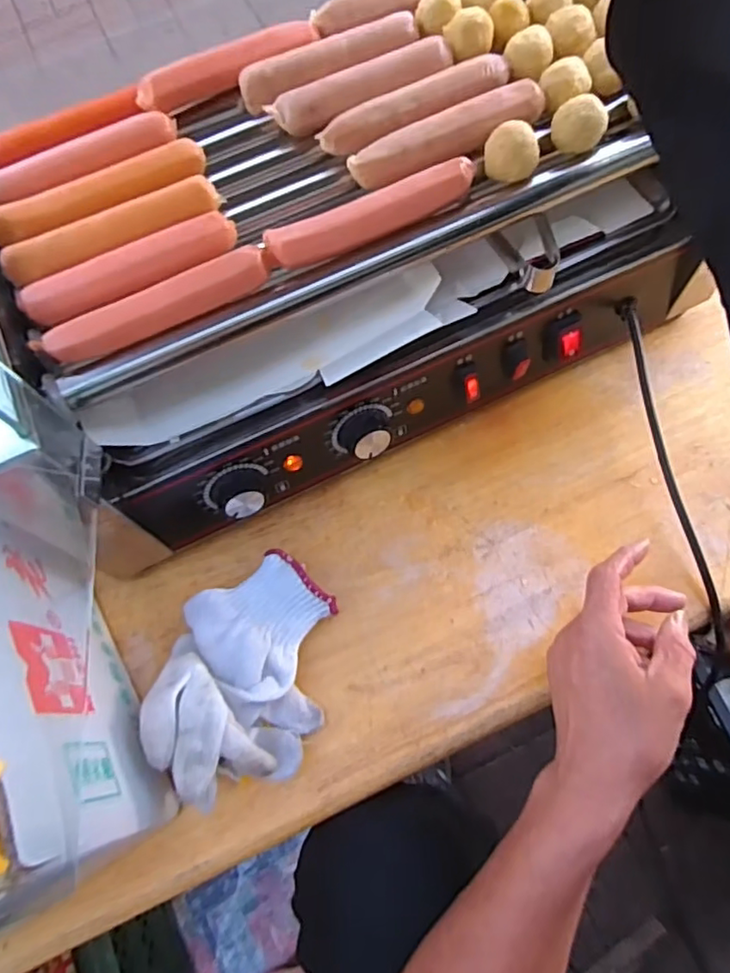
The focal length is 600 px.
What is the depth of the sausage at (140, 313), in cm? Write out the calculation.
Edge pixels: (47, 355), (266, 261)
Physical span ~ 14.0 cm
Apparent span = sqrt((266 - 47)**2 + (355 - 261)**2) = 238 px
Depth = focal length * physical span / apparent span = 600 * 14.0 / 238 = 35.3 cm
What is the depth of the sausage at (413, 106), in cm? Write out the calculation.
Edge pixels: (319, 147), (505, 61)
Physical span ~ 13.7 cm
Apparent span = sqrt((505 - 319)**2 + (147 - 61)**2) = 205 px
Depth = focal length * physical span / apparent span = 600 * 13.7 / 205 = 40.1 cm
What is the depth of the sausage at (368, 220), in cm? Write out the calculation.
Edge pixels: (269, 256), (474, 174)
Physical span ~ 13.8 cm
Apparent span = sqrt((474 - 269)**2 + (256 - 174)**2) = 221 px
Depth = focal length * physical span / apparent span = 600 * 13.8 / 221 = 37.5 cm
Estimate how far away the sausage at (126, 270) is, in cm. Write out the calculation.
Edge pixels: (23, 313), (235, 226)
Physical span ~ 14.2 cm
Apparent span = sqrt((235 - 23)**2 + (313 - 226)**2) = 229 px
Depth = focal length * physical span / apparent span = 600 * 14.2 / 229 = 37.2 cm
